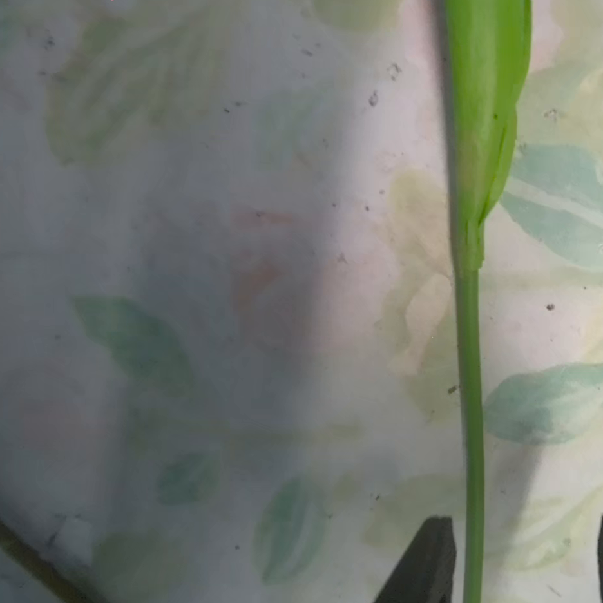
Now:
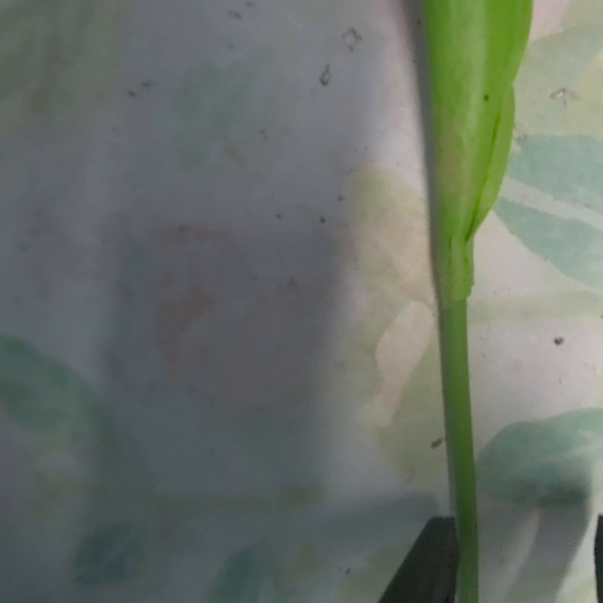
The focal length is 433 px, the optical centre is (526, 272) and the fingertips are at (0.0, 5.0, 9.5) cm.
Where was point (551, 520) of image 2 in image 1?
[544, 456]
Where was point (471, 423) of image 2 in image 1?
[480, 373]
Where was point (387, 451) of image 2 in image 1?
[412, 395]
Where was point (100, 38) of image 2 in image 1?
[206, 69]
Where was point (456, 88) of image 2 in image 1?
[473, 109]
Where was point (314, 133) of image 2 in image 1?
[363, 142]
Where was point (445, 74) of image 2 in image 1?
[465, 98]
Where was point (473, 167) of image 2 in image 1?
[484, 168]
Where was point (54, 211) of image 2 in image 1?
[161, 200]
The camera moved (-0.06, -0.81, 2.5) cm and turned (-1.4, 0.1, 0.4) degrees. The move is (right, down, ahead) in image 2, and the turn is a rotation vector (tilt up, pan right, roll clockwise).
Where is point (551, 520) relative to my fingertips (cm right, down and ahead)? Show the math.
Same point in image 1: (544, 456)
Lens distortion: small
With the camera's turn undone = (544, 456) rotated by (1.4, -0.1, -0.4) degrees = (544, 443)
Shift in y = 443 - 520 = -77 px
Pixels from centre = 443 - 272 = 171 px
Depth = (focal length · move down - pixels from centre · move ahead) / shift = (433 · (-0.81) - 171 · 2.5) / (-77) = (-350.73 - 427.5) / (-77) = -778.23 / (-77) = 10.1 cm
Right of the camera ≈ 0.6 cm
Down from the camera ≈ 5.4 cm
From the fingertips = (right, down, depth) - fingertips = (0.6, 5.4, 10.1) - (0.0, 5.0, 9.5) = (0.6, 0.4, 0.6) cm
Would the fingertips close on that exact spot? yes
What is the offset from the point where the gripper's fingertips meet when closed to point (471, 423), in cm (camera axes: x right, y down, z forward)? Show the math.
Same point in image 1: (480, 373)
Lens distortion: small
With the camera's turn undone = (480, 373) rotated by (1.4, -0.1, -0.4) degrees = (480, 362)
Shift in y = 362 - 423 = -61 px
Pixels from centre = 362 - 272 = 90 px
Depth = (focal length · move down - pixels from centre · move ahead) / shift = (433 · (-0.81) - 90 · 2.5) / (-61) = (-350.73 - 225) / (-61) = -575.73 / (-61) = 9.4 cm
Right of the camera ≈ -1.2 cm
Down from the camera ≈ 3.1 cm
From the fingertips = (right, down, depth) - fingertips = (-1.2, 3.1, 9.4) - (0.0, 5.0, 9.5) = (-1.2, -1.9, -0.1) cm
Would the fingertips close on that exact spot? no
